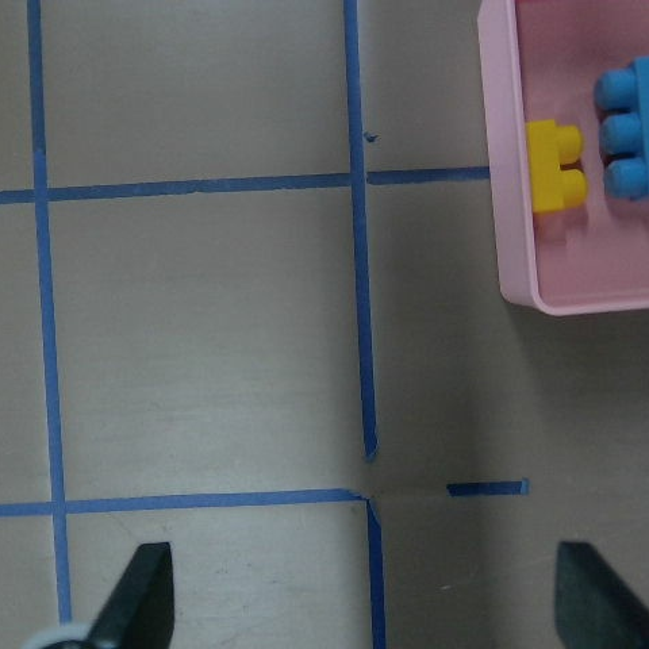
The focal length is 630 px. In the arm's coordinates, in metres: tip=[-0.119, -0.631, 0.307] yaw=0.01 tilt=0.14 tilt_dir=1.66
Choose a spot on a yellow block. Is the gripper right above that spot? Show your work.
Yellow block: at (555, 145)
Where the gripper would land: (345, 415)
Gap right in the image: about 0.147 m
Gap up in the image: about 0.187 m
Image right, in the arm's axes = (cos(yaw), sin(yaw)) = (cos(0.01), sin(0.01)) = (1.000, 0.010)
Image up, in the arm's axes = (-sin(yaw), cos(yaw)) = (-0.010, 1.000)
Move = gap right * image right + gap up * image up = 0.147 * (1.000, 0.010) + 0.187 * (-0.010, 1.000) = (0.145, 0.188) m
New position = tip + move = (-0.119, -0.631) + (0.145, 0.188) = (0.026, -0.443) m
Distance to move = sqrt(0.145^2 + 0.188^2) = 0.237 m
Lined up (within 0.02 m)? 0.237 >= 0.02, so no
